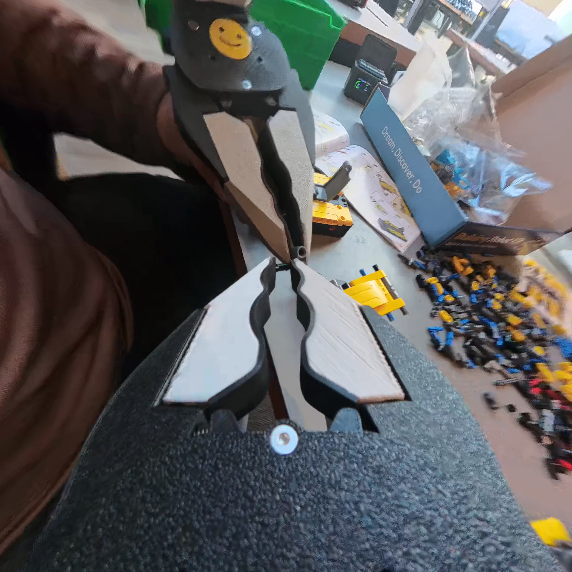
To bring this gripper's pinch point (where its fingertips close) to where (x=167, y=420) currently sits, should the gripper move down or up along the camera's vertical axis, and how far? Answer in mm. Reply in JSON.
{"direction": "down", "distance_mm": 47}

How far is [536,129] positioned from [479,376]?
1.615ft

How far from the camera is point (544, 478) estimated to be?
0.213 meters

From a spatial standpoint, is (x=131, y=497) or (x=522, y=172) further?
(x=522, y=172)

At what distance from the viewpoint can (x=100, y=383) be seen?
0.191 metres

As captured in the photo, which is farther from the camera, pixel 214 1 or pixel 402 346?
pixel 214 1

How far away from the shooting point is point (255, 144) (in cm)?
15.0

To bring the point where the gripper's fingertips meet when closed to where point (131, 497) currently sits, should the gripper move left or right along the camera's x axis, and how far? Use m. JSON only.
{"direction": "left", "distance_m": 0.027}

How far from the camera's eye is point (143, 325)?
0.261 m

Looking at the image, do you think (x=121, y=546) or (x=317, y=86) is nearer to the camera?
(x=121, y=546)

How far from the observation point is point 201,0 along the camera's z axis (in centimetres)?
14.0

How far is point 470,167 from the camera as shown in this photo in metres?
0.380

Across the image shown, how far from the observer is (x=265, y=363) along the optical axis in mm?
78

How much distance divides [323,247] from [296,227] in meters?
0.120

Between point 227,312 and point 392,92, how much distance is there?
42.6 cm

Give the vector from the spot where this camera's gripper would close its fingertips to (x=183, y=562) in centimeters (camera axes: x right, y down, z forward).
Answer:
(-1.5, 5.6, -11.6)

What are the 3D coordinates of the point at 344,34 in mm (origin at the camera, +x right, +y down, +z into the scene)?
(138, -592, 565)

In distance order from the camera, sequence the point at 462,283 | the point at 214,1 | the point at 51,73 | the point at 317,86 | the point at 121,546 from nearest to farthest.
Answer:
the point at 121,546 < the point at 214,1 < the point at 51,73 < the point at 462,283 < the point at 317,86

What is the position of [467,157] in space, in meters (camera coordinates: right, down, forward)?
(0.286, -0.202, 0.378)

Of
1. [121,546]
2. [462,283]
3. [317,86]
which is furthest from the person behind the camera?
[317,86]

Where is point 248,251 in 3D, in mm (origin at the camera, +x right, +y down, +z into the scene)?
(-36, -34, 232)

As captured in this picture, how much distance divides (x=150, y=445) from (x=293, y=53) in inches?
21.52

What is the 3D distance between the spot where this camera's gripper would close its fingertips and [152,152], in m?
0.192

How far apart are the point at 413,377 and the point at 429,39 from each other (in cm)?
42.4

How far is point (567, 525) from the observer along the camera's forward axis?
0.197 metres

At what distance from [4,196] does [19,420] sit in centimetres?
13.7

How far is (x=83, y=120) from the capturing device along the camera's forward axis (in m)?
0.221
